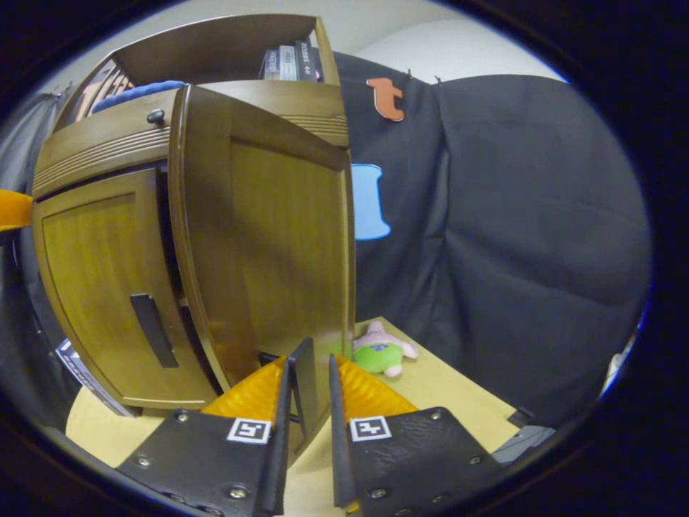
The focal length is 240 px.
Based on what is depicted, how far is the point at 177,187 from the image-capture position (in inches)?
3.62

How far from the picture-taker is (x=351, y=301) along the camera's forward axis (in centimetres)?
36.4

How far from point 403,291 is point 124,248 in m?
0.920

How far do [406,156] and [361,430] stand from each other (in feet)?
3.046

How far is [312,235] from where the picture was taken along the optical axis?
25.0cm

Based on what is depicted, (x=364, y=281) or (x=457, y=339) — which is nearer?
(x=364, y=281)

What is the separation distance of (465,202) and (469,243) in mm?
191

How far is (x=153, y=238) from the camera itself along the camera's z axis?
0.210 metres

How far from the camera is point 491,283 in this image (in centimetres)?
78.7

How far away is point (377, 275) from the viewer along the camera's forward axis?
0.845 metres

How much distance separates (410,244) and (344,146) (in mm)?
649

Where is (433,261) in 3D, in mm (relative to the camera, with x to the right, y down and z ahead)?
(394, 14, 954)

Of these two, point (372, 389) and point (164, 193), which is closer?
point (372, 389)

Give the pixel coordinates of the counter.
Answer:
[466,387]

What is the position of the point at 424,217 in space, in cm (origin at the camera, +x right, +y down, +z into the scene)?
(32.8, -18.4, 87.8)

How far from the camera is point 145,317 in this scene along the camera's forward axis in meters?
0.197

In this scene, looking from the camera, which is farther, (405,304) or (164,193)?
(405,304)

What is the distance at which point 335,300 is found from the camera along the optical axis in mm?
329
